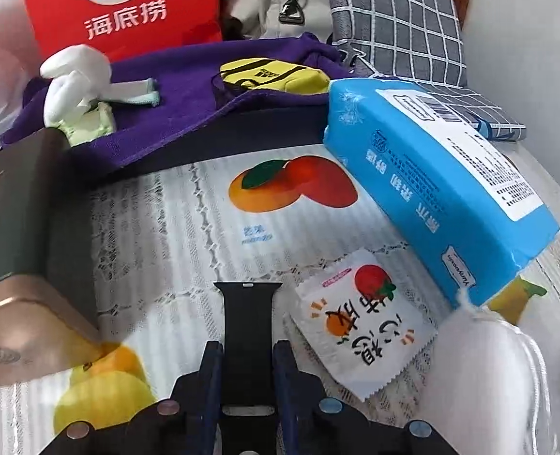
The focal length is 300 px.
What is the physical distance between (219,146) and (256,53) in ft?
0.70

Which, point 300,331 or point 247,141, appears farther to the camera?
point 247,141

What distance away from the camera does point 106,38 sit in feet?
0.84

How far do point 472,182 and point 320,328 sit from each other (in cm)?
10.3

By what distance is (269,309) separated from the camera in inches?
5.27

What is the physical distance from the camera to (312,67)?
0.976ft

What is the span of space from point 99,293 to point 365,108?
180 millimetres

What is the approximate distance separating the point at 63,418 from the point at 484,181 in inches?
9.16

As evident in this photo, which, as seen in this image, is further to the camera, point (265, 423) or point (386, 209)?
point (386, 209)

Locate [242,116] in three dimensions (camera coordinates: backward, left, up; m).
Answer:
(-0.184, 0.023, 0.073)

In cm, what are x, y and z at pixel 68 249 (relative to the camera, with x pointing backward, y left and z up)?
(-10.4, 9.0, -0.6)

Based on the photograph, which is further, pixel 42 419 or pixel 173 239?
pixel 173 239

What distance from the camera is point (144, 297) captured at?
0.13 metres

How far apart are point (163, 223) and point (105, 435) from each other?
12.4cm

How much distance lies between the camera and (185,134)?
16.9 cm

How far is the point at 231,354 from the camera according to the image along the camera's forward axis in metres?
0.12

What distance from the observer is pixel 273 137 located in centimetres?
20.8

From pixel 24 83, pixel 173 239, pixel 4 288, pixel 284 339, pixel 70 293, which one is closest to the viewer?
pixel 4 288

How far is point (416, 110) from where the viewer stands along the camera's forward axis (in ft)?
0.53

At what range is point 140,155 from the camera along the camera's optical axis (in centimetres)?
16.6

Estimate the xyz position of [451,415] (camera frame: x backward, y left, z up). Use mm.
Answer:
(-103, -85, -82)

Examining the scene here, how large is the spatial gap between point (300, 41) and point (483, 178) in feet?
0.86

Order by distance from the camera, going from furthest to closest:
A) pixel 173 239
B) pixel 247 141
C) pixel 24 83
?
pixel 24 83, pixel 247 141, pixel 173 239
